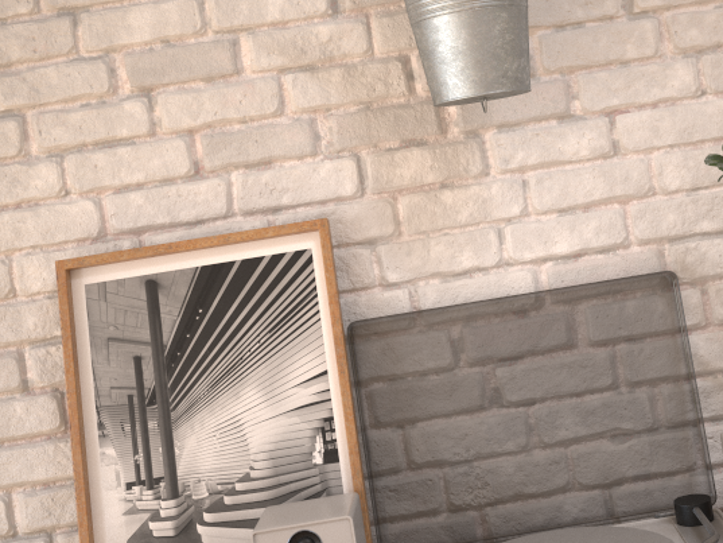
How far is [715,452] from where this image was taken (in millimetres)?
1848

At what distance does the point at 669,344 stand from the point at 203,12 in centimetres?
88

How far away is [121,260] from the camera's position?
184cm

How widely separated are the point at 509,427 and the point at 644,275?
31cm

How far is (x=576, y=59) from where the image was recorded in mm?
1819

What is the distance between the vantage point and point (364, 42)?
6.04 ft

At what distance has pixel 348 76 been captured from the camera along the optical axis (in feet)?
6.06

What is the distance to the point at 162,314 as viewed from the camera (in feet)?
6.04

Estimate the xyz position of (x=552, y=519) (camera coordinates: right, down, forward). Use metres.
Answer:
(0.29, 0.37, 1.84)

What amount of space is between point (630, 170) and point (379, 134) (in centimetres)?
40

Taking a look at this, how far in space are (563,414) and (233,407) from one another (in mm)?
495

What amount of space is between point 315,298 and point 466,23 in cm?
49

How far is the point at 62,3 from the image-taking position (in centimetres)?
187

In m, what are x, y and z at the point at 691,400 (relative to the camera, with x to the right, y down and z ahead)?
(0.50, 0.20, 1.82)

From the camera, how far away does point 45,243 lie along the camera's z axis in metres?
1.90

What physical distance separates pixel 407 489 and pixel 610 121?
0.64m

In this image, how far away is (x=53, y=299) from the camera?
6.25ft

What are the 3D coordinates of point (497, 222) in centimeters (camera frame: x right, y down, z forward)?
(21, -7, 185)
